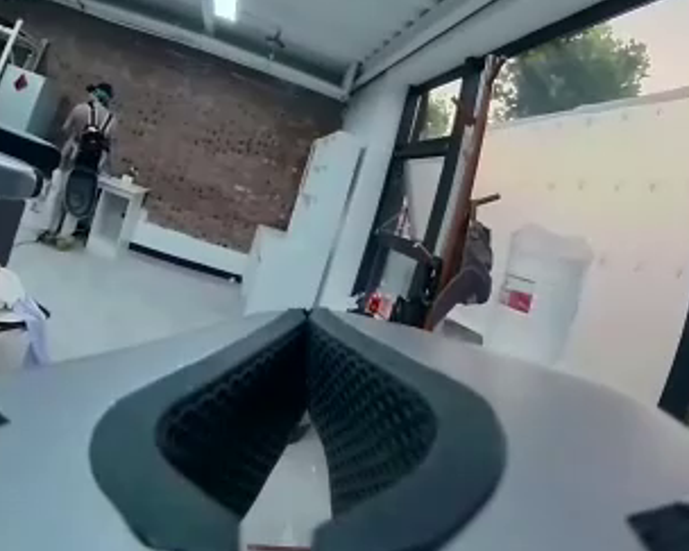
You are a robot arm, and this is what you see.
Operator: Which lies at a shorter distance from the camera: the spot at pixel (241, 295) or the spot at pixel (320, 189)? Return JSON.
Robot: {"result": "spot at pixel (320, 189)"}
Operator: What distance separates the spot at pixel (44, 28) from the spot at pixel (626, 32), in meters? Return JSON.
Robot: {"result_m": 5.66}
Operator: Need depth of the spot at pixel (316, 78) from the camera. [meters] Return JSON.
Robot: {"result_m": 3.53}
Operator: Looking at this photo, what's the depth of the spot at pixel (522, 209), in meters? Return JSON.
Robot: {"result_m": 1.81}
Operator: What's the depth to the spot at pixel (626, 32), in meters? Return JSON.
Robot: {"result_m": 1.14}
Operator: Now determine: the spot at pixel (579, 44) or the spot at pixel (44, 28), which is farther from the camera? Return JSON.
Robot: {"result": "spot at pixel (44, 28)"}
